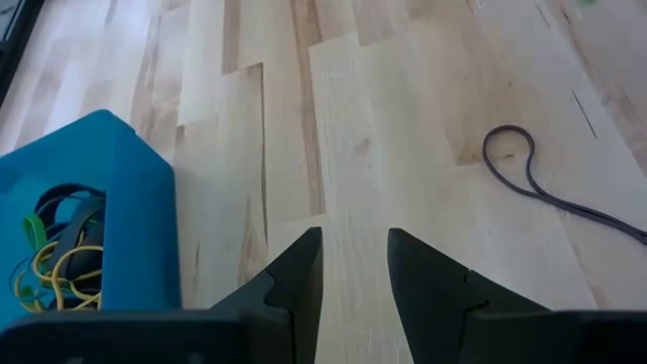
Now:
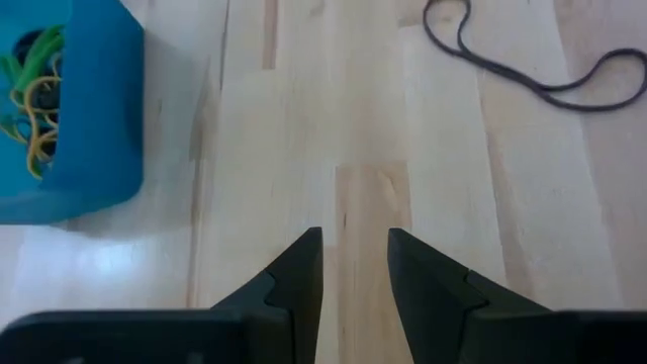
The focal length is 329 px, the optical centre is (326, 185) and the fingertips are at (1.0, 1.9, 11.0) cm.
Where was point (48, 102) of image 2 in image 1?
[74, 270]
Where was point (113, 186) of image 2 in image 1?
out of view
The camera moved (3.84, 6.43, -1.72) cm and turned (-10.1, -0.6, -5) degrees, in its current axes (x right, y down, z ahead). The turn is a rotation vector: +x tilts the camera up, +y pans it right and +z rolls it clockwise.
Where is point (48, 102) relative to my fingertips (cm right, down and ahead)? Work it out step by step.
In image 1: (74, 270)
Lens distortion: small
Without the rotation = (74, 270) rotated by (10.1, 0.6, 5) degrees = (81, 189)
Parallax in y = 189 - 102 = 87 px
Pixels from centre = 189 - 185 = 4 px
Depth = (focal length * move down - pixels from centre * move ahead) / parallax = (329 * 6.43 - 4 * (-1.72)) / 87 = (2115.47 - (-6.88)) / 87 = 2122.35 / 87 = 24.4 cm
Right of the camera ≈ -21.0 cm
Down from the camera ≈ -6.2 cm
From the fingertips = (right, down, depth) - fingertips = (-21.0, -6.2, 24.4) - (1.0, 1.9, 11.0) = (-22.0, -8.1, 13.4) cm
Between the fingers? no
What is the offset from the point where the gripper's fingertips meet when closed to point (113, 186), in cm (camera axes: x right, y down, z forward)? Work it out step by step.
In image 1: out of view, so can't triangulate
Depth ≈ 22.1 cm
Right of the camera ≈ -14.5 cm
Down from the camera ≈ 0.1 cm
From the fingertips = (right, down, depth) - fingertips = (-14.5, 0.1, 22.1) - (1.0, 1.9, 11.0) = (-15.5, -1.8, 11.1) cm
Between the fingers? no
